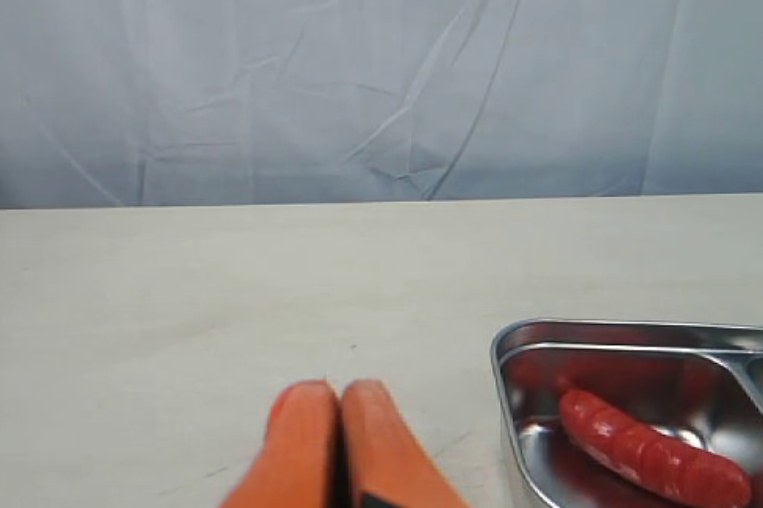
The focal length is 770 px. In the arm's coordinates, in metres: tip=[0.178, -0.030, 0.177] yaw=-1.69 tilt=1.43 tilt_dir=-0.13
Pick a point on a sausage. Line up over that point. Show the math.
Sausage: pixel (698, 479)
Spot straight below the gripper: below the picture
Error right in the picture ≈ 0.185 m
Error up in the picture ≈ 0.179 m
Picture right, in the arm's axes = (cos(yaw), sin(yaw)) = (cos(-1.69), sin(-1.69)) = (-0.119, -0.993)
Picture up, in the arm's axes = (-sin(yaw), cos(yaw)) = (0.993, -0.119)
Move = error right * picture right + error up * picture up = 0.185 * (-0.119, -0.993) + 0.179 * (0.993, -0.119) = (0.156, -0.205) m
Goal = tip + move = (0.178, -0.030) + (0.156, -0.205) = (0.334, -0.235) m
Distance to move = sqrt(0.156^2 + (-0.205)^2) = 0.258 m
Lined up to begin with (within 0.02 m)? 0.258 >= 0.02, so no
